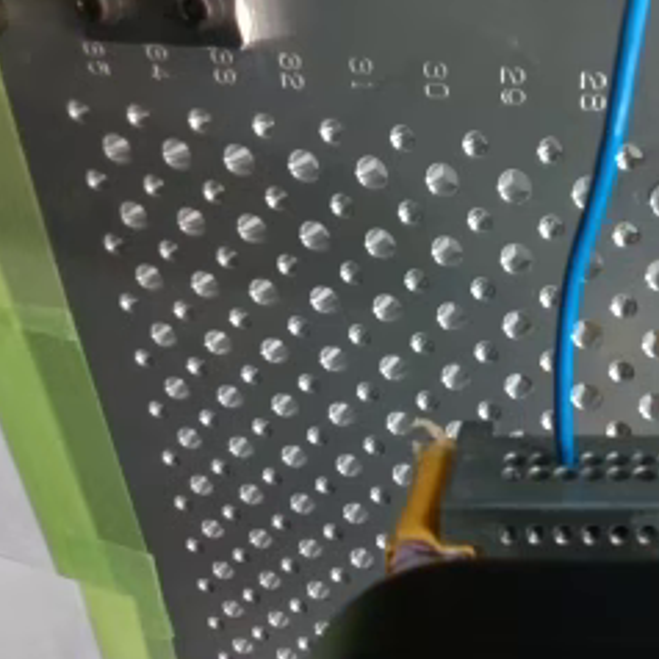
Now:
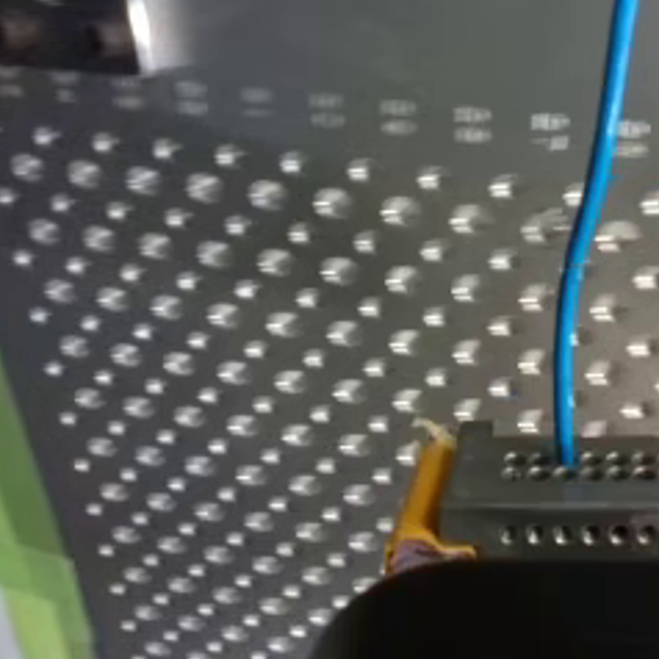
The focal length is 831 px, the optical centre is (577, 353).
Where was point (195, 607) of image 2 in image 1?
[281, 603]
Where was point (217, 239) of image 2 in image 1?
[308, 220]
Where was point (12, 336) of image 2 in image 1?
[94, 326]
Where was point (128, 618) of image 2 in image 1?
[214, 615]
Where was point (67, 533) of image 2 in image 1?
[149, 527]
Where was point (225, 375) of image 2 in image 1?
[317, 362]
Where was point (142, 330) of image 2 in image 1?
[233, 317]
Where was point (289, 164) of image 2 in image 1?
[389, 137]
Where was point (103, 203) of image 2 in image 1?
[195, 185]
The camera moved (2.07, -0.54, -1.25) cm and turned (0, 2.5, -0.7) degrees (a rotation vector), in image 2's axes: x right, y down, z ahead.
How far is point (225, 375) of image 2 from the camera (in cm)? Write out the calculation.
In image 1: (317, 362)
Lens distortion: small
Corrected for the turn = (317, 362) rotated by (0, -2.5, 0.7) degrees = (277, 359)
Shift in x = 277 − 225 = 52 px
Pixels from centre = 277 − 577 = -300 px
Depth = (focal length × move right − pixels from centre × move ahead) ÷ shift = (831 × 2.07 − (-300) × (-1.25)) ÷ 52 = (1720.17 − 375) ÷ 52 = 1345.17 ÷ 52 = 25.9 cm
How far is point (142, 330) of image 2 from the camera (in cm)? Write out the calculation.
In image 1: (233, 317)
Lens distortion: small
Corrected for the turn = (233, 317) rotated by (0, -2.5, 0.7) degrees = (190, 312)
Shift in x = 190 − 142 = 48 px
Pixels from centre = 190 − 577 = -387 px
Depth = (focal length × move right − pixels from centre × move ahead) ÷ shift = (831 × 2.07 − (-387) × (-1.25)) ÷ 48 = (1720.17 − 483.75) ÷ 48 = 1236.42 ÷ 48 = 25.8 cm
